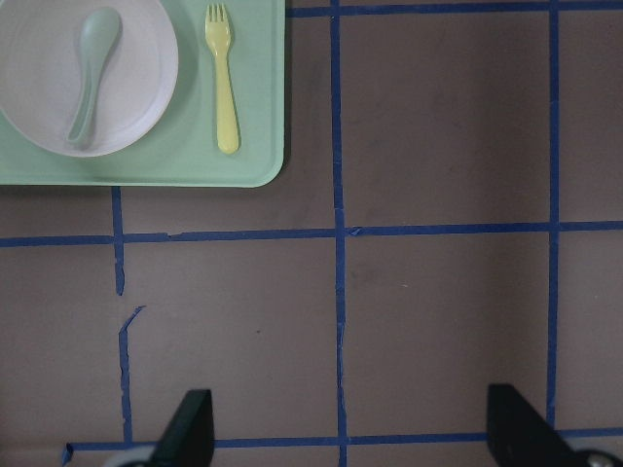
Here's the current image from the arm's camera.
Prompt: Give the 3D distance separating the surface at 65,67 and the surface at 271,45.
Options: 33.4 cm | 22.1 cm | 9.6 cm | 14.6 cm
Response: 22.1 cm

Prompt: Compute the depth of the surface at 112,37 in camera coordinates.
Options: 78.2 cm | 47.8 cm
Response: 47.8 cm

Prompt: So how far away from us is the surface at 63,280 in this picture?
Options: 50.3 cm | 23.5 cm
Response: 50.3 cm

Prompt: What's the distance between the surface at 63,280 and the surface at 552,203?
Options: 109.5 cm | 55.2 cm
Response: 55.2 cm

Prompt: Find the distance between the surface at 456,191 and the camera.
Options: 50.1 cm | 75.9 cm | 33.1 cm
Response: 50.1 cm

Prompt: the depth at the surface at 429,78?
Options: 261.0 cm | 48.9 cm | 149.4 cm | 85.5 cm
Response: 48.9 cm

